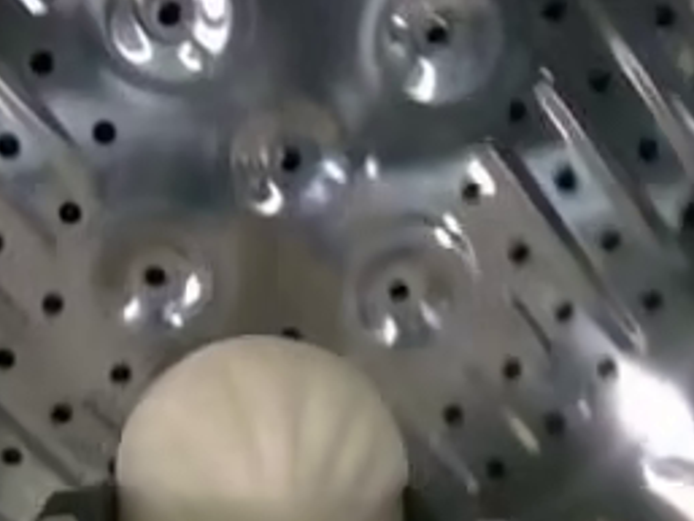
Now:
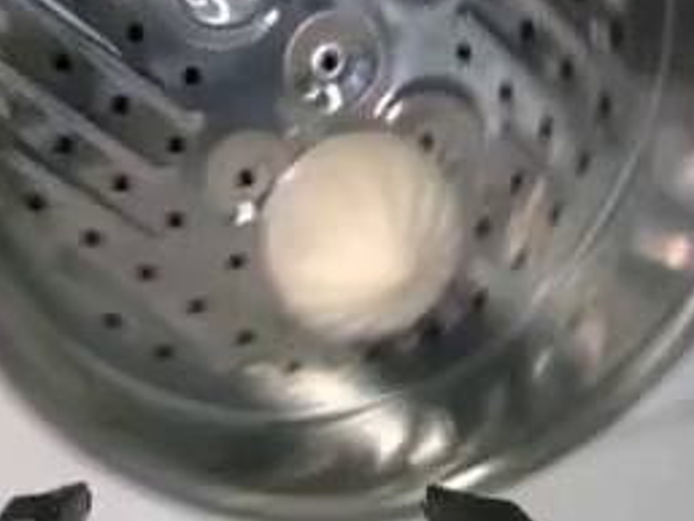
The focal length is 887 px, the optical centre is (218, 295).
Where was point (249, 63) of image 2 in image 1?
[183, 136]
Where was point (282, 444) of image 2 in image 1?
out of view
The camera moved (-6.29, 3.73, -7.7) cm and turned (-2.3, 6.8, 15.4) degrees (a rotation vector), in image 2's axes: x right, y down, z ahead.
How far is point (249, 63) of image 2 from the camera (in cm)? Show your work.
Same point in image 1: (183, 136)
Lens distortion: small
With the camera's turn undone = (183, 136) rotated by (2.3, -6.8, -15.4) degrees = (30, 126)
Parallax in x = 30 − 249 = -219 px
Pixels from centre = 30 − 218 = -188 px
Depth = (focal length × move right − pixels from centre × move ahead) ÷ parallax = (887 × (-6.29) − (-188) × (-7.7)) ÷ (-219) = (-5579.23 − 1447.6) ÷ (-219) = -7026.83 ÷ (-219) = 32.1 cm
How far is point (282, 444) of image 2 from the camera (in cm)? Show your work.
Same point in image 1: out of view, so can't triangulate
Depth ≈ 33.2 cm
